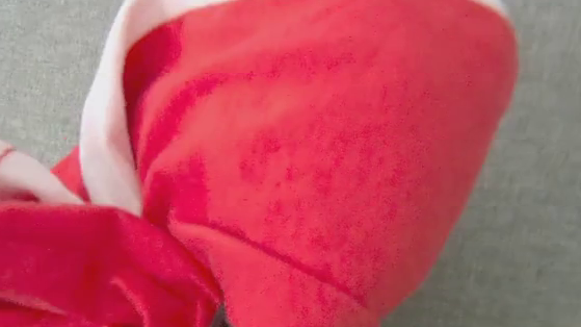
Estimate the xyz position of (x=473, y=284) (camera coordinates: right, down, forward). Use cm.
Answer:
(5.1, 3.4, 14.2)

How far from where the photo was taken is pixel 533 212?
0.461 feet

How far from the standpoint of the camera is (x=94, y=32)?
0.806ft

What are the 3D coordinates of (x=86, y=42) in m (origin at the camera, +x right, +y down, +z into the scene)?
(-0.096, -0.056, 0.246)

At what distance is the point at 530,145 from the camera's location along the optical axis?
14.6cm

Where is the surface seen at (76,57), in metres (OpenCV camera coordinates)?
(-0.102, -0.050, 0.247)

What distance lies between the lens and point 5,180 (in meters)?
0.128

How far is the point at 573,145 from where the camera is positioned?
5.56 inches

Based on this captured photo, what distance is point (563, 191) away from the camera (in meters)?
0.139

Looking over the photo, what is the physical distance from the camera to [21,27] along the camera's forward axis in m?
0.280

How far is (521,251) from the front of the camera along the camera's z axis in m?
0.139

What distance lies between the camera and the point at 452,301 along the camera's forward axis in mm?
143
